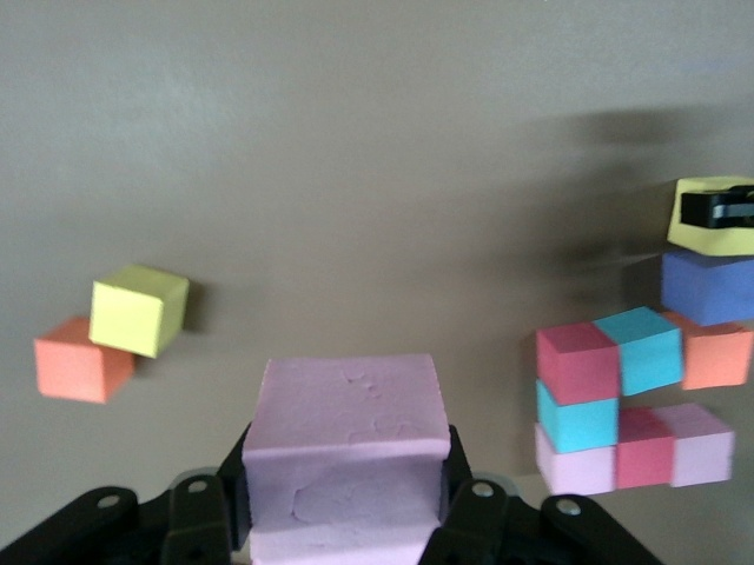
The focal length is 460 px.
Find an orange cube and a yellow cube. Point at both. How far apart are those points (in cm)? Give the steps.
Orange cube: pixel (80, 366), depth: about 43.5 cm
Yellow cube: pixel (140, 310), depth: about 41.1 cm
Gap in the image plane: about 9.1 cm
Depth gap = 43.5 - 41.1 = 2.4 cm
Total distance = sqrt(gap in the image plane^2 + depth gap^2) = sqrt(9.1^2 + 2.4^2) = 9.4 cm
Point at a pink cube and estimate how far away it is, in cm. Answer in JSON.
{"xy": [349, 447], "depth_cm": 12.7}
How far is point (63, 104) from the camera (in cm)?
41.1
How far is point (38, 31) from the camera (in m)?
0.391
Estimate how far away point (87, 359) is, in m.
0.433
